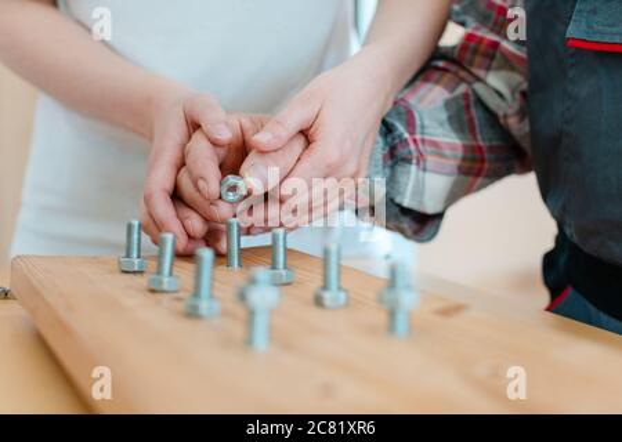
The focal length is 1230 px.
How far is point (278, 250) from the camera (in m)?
0.880
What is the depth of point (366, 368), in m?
0.701
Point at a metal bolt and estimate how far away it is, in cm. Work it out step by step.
Location: (259, 308)
Edge pixels: (257, 350), (261, 270)
Span in the image = √((261 - 257)² + (350 - 270)²) = 80 px
Physical span ≈ 4.7 cm
Distance = focal length × physical span / span in the image = 1230 × 4.7 / 80 = 72.3 cm
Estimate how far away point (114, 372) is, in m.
0.705
